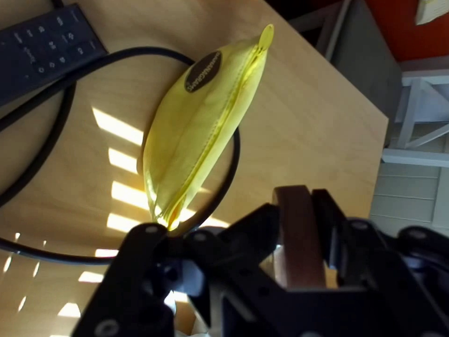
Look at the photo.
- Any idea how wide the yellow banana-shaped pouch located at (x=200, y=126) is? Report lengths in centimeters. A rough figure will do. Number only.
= 8
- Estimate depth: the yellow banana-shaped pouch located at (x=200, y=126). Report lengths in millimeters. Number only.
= 317
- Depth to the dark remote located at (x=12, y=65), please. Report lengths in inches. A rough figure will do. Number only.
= 10
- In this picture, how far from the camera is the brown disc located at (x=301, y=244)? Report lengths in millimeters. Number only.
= 146
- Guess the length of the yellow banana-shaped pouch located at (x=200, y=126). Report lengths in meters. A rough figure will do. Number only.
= 0.18
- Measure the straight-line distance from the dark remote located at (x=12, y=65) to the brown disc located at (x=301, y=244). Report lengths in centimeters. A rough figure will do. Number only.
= 24
